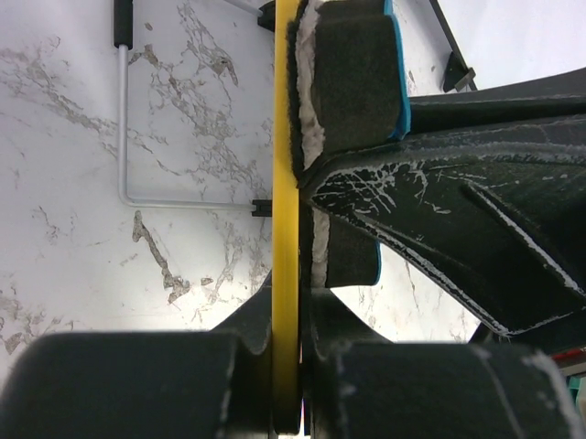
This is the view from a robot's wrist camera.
In camera coordinates, pixel (346, 176) has a depth of 7.7 cm.
Relative to the camera, pixel (394, 109) sits at a depth of 6.8 cm.
In this photo, of pixel (469, 273) and pixel (361, 80), the one closer to the camera is pixel (361, 80).
The distance from the camera to pixel (287, 239) is 8.1 cm.
The image puts pixel (46, 87) at a depth of 18.9 cm.
Pixel (346, 176) and pixel (287, 239) are 1.9 cm apart.
The range from the camera to pixel (10, 319) is 17.9 cm.
